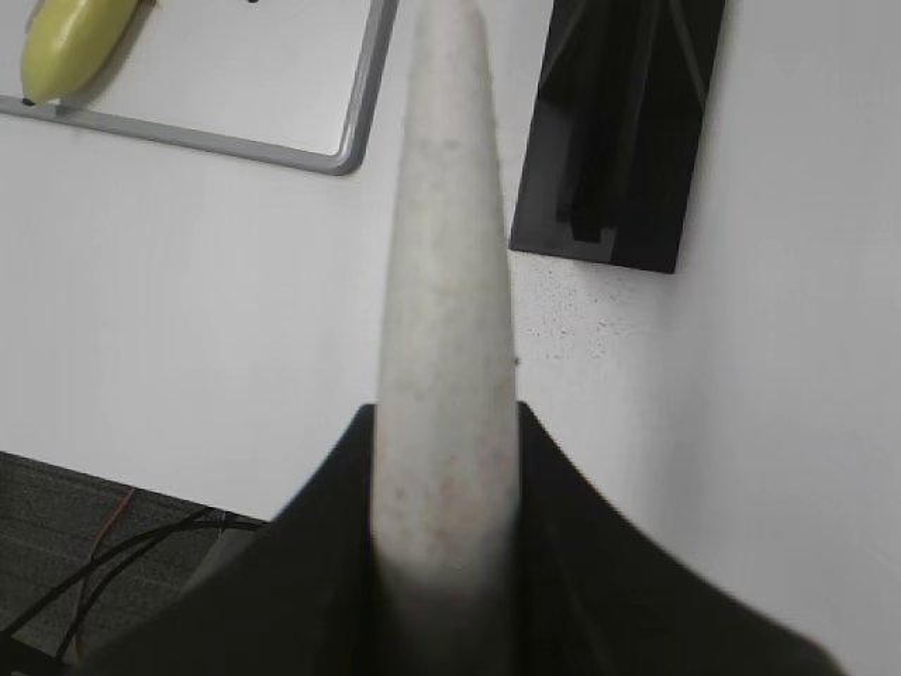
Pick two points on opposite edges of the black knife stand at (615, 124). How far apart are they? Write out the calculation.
True span ≈ 7.8 cm
Edges: (534, 109), (700, 140)
Apparent span = sqrt((700 - 534)^2 + (140 - 109)^2) = 169 px
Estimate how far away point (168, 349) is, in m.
0.374
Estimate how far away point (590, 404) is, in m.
0.327
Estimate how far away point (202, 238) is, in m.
0.373
